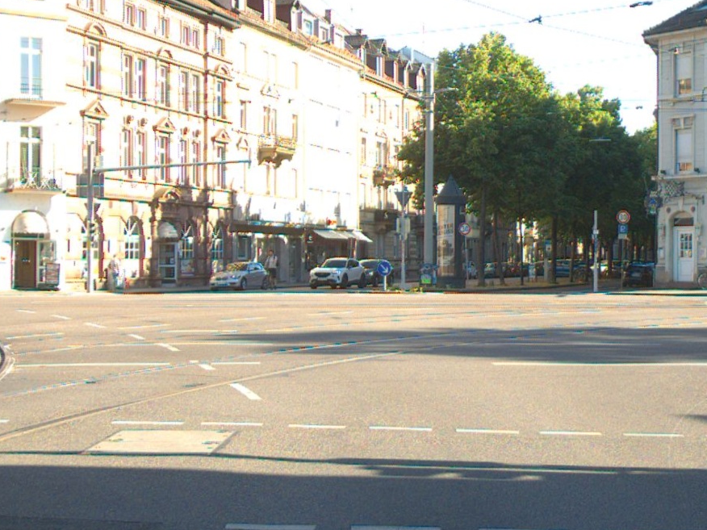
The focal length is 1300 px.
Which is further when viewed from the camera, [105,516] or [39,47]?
[39,47]

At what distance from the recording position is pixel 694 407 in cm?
1234

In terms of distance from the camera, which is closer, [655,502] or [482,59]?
[655,502]

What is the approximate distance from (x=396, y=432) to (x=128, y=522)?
3676mm

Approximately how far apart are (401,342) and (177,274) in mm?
51152

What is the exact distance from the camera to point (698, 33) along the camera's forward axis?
5723 cm

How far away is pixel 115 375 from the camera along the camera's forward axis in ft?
49.0

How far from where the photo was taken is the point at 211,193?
74246 millimetres

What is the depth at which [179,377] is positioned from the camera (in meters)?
14.8

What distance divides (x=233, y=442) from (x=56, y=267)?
167 ft

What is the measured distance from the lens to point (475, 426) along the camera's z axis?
10981 millimetres

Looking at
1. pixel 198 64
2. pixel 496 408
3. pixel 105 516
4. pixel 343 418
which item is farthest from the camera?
pixel 198 64

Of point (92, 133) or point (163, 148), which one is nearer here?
point (92, 133)

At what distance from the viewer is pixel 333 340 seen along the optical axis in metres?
20.1

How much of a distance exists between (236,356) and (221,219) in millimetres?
58364

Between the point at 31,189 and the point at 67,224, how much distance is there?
2730mm

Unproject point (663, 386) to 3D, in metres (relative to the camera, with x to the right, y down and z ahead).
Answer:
(3.39, 1.27, 14.09)

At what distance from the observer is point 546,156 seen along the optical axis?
2706 inches

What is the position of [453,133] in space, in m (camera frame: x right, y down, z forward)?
(5.09, -6.44, 66.54)

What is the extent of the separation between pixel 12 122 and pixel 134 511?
175 ft

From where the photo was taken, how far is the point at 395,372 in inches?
607

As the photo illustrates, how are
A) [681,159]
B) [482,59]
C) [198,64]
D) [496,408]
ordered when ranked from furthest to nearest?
[198,64] > [482,59] > [681,159] > [496,408]

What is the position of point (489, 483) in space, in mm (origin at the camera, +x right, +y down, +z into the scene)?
(870, 1333, 8296)
